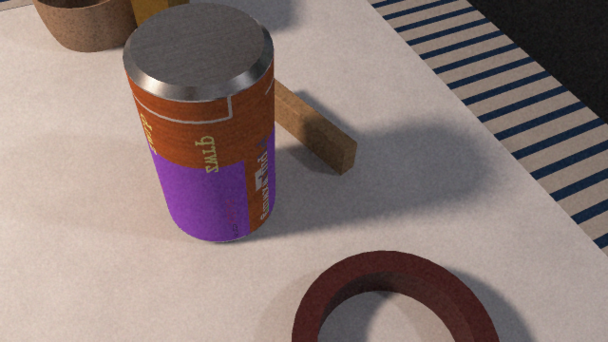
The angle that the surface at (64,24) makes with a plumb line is 3 deg.
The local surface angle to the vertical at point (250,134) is 0 deg.
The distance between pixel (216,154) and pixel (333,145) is 10 centimeters.
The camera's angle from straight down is 38 deg.
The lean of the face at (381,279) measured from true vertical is 0 deg.
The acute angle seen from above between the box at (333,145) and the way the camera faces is 46 deg.
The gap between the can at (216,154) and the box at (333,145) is 4 centimeters.
